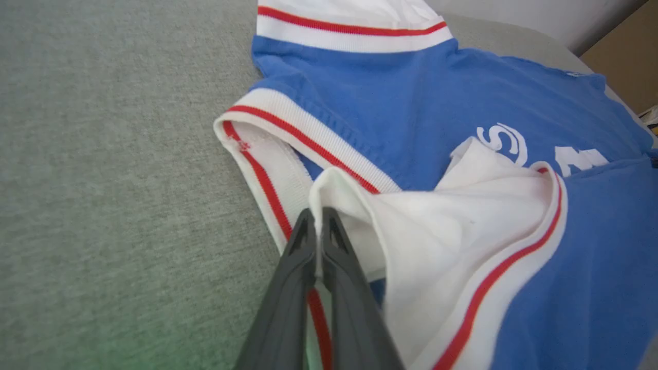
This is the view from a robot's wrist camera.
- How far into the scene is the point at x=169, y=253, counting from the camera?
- 9.6 centimetres
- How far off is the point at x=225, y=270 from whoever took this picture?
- 9.8 centimetres
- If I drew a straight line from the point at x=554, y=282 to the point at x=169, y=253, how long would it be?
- 18.2 centimetres
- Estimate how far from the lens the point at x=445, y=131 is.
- 17.6 centimetres
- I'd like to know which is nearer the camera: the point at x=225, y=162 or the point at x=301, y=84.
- the point at x=225, y=162
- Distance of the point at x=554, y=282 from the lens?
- 12.6 centimetres
